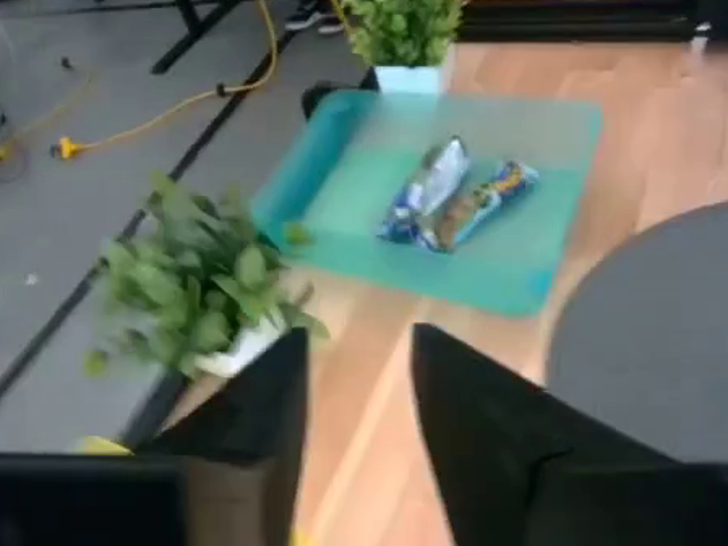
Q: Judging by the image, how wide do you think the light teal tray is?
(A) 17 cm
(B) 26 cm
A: (B) 26 cm
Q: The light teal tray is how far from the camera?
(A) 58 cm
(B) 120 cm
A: (A) 58 cm
